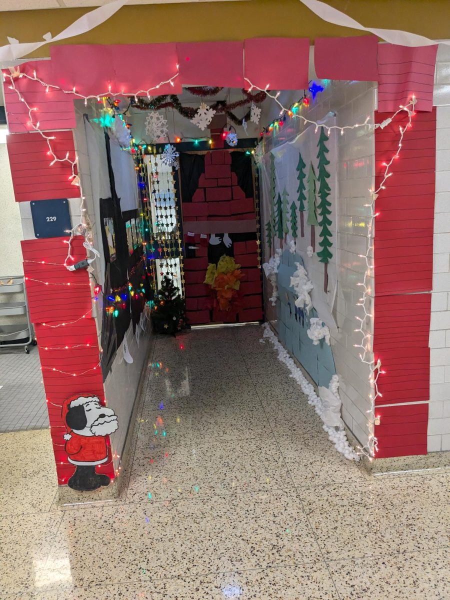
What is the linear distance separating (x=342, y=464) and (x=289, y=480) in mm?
374

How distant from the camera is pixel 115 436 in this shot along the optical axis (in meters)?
2.82

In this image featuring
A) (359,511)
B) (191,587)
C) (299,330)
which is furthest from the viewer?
(299,330)

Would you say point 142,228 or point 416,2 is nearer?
point 416,2

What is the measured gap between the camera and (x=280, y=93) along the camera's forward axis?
4.13 metres

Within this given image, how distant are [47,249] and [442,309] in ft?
7.19

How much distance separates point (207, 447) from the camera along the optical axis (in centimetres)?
315

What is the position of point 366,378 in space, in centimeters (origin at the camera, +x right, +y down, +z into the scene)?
(83, 46, 268)

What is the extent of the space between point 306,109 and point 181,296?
318cm

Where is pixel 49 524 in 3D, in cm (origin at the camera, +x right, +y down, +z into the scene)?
(-95, 122, 249)

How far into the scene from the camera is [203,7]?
7.23ft

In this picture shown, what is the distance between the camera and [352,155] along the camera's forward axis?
2.64 meters

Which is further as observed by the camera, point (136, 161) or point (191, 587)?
point (136, 161)

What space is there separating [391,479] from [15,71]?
2.96 m

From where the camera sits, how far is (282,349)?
15.9 ft

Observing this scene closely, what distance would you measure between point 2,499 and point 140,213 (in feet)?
11.2

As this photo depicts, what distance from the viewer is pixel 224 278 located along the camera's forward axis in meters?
5.71

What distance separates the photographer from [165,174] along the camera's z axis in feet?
18.7

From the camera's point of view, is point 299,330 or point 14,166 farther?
point 299,330

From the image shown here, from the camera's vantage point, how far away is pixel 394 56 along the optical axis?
2270mm

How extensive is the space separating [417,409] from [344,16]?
6.90 feet

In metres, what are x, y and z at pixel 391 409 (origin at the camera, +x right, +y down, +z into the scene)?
(0.97, 0.64, 2.66)

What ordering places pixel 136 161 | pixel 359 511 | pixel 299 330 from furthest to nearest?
1. pixel 136 161
2. pixel 299 330
3. pixel 359 511
